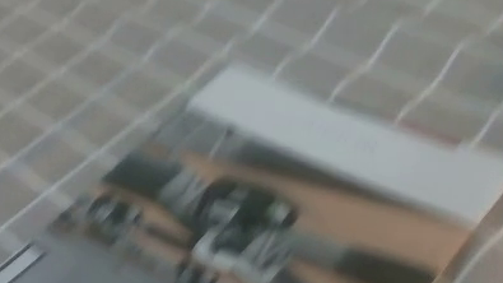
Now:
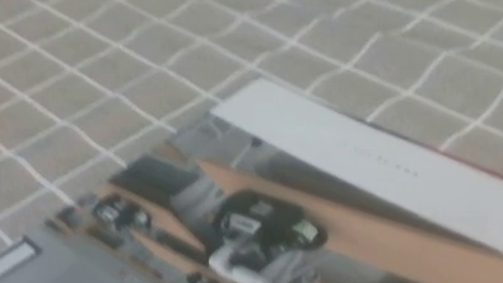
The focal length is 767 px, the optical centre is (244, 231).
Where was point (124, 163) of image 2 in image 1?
[112, 163]
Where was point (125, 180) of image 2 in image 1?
[115, 179]
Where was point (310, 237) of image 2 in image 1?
[282, 217]
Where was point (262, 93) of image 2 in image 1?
[232, 80]
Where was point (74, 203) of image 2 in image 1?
[71, 206]
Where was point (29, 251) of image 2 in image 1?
[36, 254]
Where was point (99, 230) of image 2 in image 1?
[96, 229]
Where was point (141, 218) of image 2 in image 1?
[133, 214]
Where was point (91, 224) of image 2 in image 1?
[87, 225]
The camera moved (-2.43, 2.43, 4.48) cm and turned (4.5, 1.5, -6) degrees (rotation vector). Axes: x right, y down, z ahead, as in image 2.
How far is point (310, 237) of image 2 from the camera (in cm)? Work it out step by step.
Match in image 1: (282, 217)
Lens distortion: small
With the camera's turn undone = (282, 217) rotated by (-4.5, -1.5, 6) degrees = (260, 280)
Disparity in x = 260 − 310 = -50 px
Pixels from centre = 260 − 244 = 16 px
Depth = (focal length × move right − pixels from centre × move ahead) / disparity = (767 × (-2.43) − 16 × 4.48) / (-50) = (-1863.81 − 71.68) / (-50) = -1935.49 / (-50) = 38.7 cm
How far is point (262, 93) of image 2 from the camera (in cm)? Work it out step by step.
Match in image 1: (232, 80)
Lens distortion: small
With the camera's turn undone = (232, 80) rotated by (-4.5, -1.5, 6) degrees = (225, 140)
Disparity in y = 140 − 93 = 47 px
Pixels from centre = 140 − 231 = -91 px
Depth = (focal length × move down − pixels from centre × move ahead) / disparity = (767 × 2.43 − (-91) × 4.48) / 47 = (1863.81 − (-407.68)) / 47 = 2271.49 / 47 = 48.3 cm
